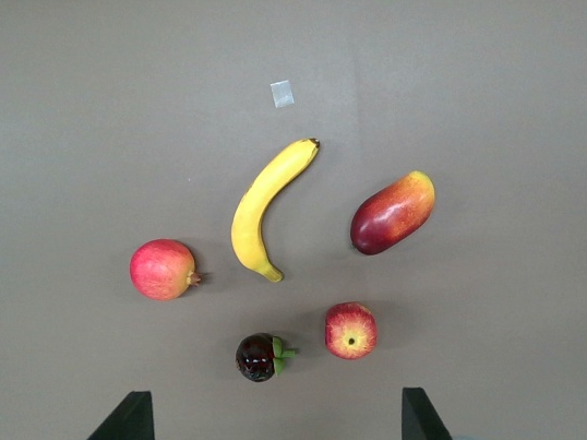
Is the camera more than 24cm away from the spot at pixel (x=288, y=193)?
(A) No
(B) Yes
B
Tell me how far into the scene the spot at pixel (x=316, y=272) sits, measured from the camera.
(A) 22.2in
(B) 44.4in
A
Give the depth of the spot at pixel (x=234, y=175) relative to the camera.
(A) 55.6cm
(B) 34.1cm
A
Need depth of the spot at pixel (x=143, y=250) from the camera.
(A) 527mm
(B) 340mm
A
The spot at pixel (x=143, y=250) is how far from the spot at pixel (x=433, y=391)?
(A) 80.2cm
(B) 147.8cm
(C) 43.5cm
C
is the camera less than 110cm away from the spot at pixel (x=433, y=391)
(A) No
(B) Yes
B
